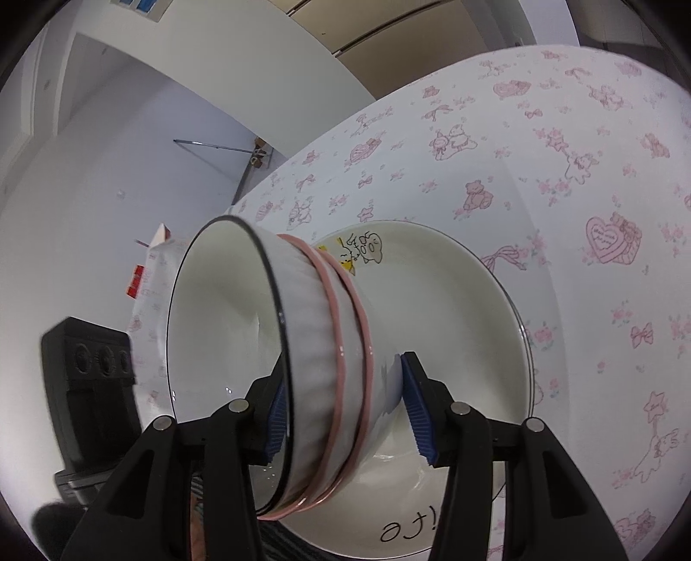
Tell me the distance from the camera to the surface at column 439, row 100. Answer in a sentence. The camera's distance to the surface at column 439, row 100 comes out to 0.24 m.
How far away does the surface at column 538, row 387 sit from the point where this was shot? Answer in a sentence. The range from the camera to the surface at column 538, row 387 is 0.11 m.
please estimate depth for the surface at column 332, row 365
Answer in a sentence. The z-distance from the camera to the surface at column 332, row 365 is 0.08 m.
